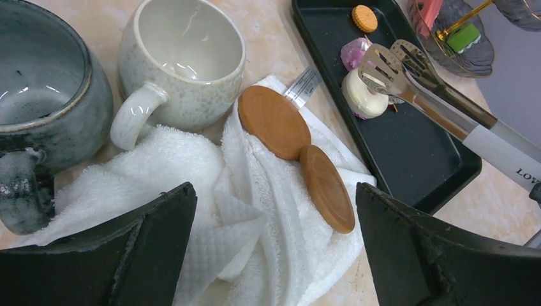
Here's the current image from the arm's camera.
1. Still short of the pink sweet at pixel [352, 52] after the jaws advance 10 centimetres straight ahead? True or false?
true
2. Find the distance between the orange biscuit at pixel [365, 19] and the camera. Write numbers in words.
forty-three centimetres
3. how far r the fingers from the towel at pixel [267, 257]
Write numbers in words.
four centimetres
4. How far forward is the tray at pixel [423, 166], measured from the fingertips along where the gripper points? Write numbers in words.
sixteen centimetres
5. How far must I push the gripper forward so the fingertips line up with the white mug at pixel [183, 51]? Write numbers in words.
sixteen centimetres
